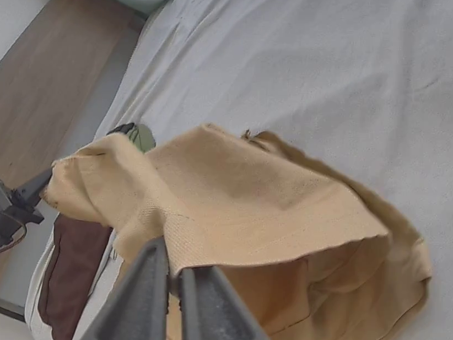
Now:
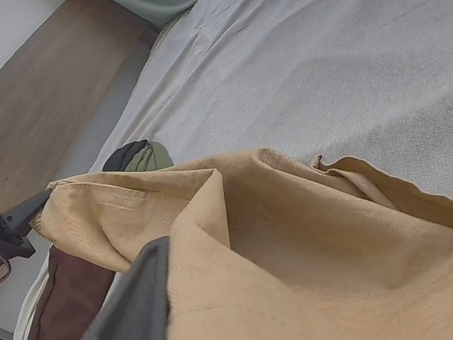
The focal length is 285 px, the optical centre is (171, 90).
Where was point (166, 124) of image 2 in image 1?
[150, 107]
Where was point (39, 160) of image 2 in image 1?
[40, 145]
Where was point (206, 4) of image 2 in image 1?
out of view
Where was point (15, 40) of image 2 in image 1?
[10, 34]
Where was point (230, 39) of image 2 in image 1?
[204, 30]
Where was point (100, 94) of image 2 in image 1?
[93, 81]
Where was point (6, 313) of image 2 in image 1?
[18, 287]
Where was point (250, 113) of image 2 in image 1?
[214, 97]
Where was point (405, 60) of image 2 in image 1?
[327, 55]
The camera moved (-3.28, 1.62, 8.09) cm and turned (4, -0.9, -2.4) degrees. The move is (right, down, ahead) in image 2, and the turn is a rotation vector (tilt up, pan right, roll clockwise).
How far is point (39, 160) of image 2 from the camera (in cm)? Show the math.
Match in image 1: (40, 145)
Lens distortion: too large to triangulate
Depth ≈ 92.9 cm
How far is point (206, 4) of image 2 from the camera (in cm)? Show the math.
Match in image 1: out of view, so can't triangulate
Depth ≈ 104.5 cm
